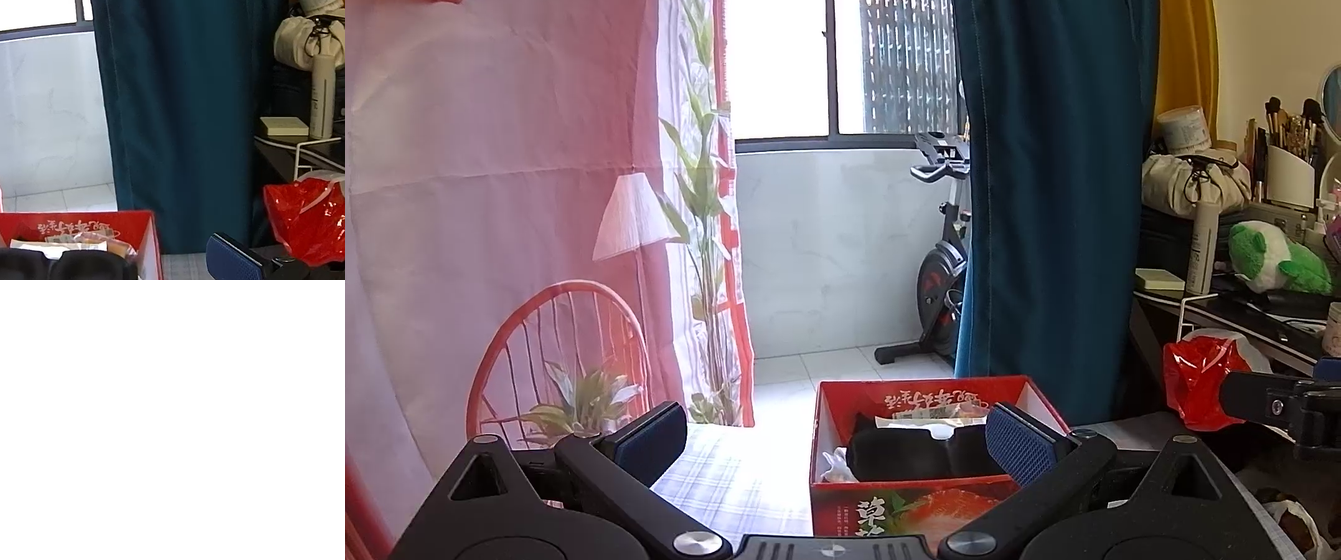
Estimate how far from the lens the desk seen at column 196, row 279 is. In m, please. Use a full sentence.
Relative to the camera, the desk seen at column 196, row 279 sits at a depth of 0.642 meters.

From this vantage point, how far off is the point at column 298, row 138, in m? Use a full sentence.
The point at column 298, row 138 has a depth from the camera of 0.654 meters.

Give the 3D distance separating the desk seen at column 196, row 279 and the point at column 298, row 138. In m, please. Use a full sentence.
The Euclidean distance from the desk seen at column 196, row 279 to the point at column 298, row 138 measures 0.324 meters.

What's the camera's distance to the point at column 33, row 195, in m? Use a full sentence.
The point at column 33, row 195 has a depth from the camera of 2.171 meters.

